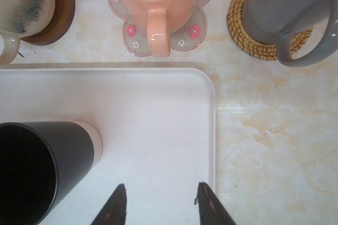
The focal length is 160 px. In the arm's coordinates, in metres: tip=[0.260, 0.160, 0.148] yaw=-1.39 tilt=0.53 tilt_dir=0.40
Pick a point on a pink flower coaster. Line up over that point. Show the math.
Pink flower coaster: at (194, 33)
Spot straight below the gripper: (171, 143)
Gap right in the image ~ 0.032 m
Gap up in the image ~ 0.142 m
Image right, in the arm's axes = (cos(yaw), sin(yaw)) = (cos(-1.39), sin(-1.39)) = (0.180, -0.984)
Image up, in the arm's axes = (-sin(yaw), cos(yaw)) = (0.984, 0.180)
Move = gap right * image right + gap up * image up = 0.032 * (0.180, -0.984) + 0.142 * (0.984, 0.180) = (0.145, -0.006) m
New position = tip + move = (0.260, 0.160) + (0.145, -0.006) = (0.405, 0.154) m
Distance to move = sqrt(0.145**2 + (-0.006)**2) = 0.145 m
Lined up already (within 0.02 m)? 0.145 >= 0.02, so no
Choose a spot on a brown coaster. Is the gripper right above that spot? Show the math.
Brown coaster: at (62, 9)
Spot straight below the gripper: (171, 143)
Gap right in the image ~ -0.157 m
Gap up in the image ~ 0.178 m
Image right, in the arm's axes = (cos(yaw), sin(yaw)) = (cos(-1.39), sin(-1.39)) = (0.180, -0.984)
Image up, in the arm's axes = (-sin(yaw), cos(yaw)) = (0.984, 0.180)
Move = gap right * image right + gap up * image up = -0.157 * (0.180, -0.984) + 0.178 * (0.984, 0.180) = (0.147, 0.187) m
New position = tip + move = (0.260, 0.160) + (0.147, 0.187) = (0.407, 0.347) m
Distance to move = sqrt(0.147**2 + 0.187**2) = 0.238 m
Lined up (within 0.02 m)? 0.238 >= 0.02, so no
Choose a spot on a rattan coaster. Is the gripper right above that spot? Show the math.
Rattan coaster: at (244, 33)
Spot straight below the gripper: (171, 143)
Gap right in the image ~ 0.096 m
Gap up in the image ~ 0.137 m
Image right, in the arm's axes = (cos(yaw), sin(yaw)) = (cos(-1.39), sin(-1.39)) = (0.180, -0.984)
Image up, in the arm's axes = (-sin(yaw), cos(yaw)) = (0.984, 0.180)
Move = gap right * image right + gap up * image up = 0.096 * (0.180, -0.984) + 0.137 * (0.984, 0.180) = (0.152, -0.070) m
New position = tip + move = (0.260, 0.160) + (0.152, -0.070) = (0.412, 0.090) m
Distance to move = sqrt(0.152**2 + (-0.070)**2) = 0.167 m
Lined up (within 0.02 m)? 0.167 >= 0.02, so no
